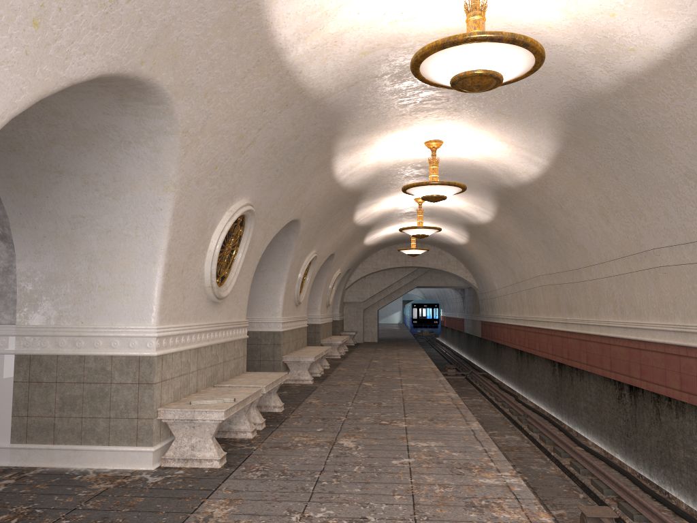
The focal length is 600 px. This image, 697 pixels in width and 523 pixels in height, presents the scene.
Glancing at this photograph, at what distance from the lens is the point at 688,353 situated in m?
7.19

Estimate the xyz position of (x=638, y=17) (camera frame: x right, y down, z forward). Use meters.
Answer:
(2.31, -1.95, 4.82)

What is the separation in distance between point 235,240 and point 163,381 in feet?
8.14

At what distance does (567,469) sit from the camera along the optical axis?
9.37 metres

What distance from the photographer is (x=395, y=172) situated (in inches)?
443

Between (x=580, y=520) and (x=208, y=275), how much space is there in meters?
4.94

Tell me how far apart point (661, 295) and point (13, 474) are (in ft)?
24.6

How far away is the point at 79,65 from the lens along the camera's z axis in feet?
10.6

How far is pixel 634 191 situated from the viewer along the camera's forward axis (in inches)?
293

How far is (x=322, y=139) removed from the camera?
7599 mm

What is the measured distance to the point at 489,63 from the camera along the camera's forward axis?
14.3 ft

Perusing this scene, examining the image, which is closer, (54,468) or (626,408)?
(54,468)

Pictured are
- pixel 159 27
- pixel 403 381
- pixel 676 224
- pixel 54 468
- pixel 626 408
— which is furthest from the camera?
pixel 403 381

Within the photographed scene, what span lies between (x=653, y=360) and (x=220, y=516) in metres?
6.48

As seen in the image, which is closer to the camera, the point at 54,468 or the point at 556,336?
the point at 54,468

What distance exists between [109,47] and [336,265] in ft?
47.5

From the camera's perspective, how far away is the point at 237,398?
19.6 ft

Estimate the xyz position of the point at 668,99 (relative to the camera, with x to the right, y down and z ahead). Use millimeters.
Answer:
(2952, -1490, 5564)

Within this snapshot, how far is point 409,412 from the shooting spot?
8185mm

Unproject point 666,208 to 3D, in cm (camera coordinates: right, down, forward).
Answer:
(367, -61, 696)

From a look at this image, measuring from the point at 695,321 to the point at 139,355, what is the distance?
6.11 m

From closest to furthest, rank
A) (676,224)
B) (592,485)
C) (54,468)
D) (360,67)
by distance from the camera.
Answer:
(54,468), (360,67), (676,224), (592,485)

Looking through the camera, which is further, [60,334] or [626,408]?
[626,408]
